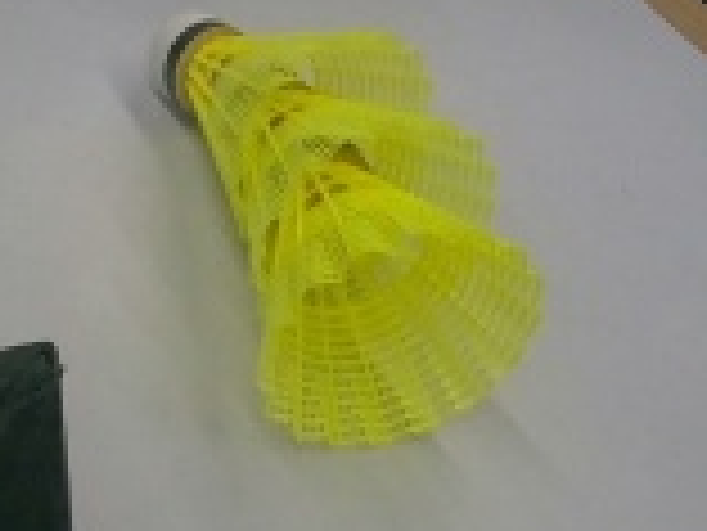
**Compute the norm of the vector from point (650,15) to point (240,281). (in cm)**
28.9 cm

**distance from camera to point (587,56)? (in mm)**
406 mm

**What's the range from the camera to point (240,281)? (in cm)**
24.9 cm

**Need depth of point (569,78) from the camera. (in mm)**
388 mm

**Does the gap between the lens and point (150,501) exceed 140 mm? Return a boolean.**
True

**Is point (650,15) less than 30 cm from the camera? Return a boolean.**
False

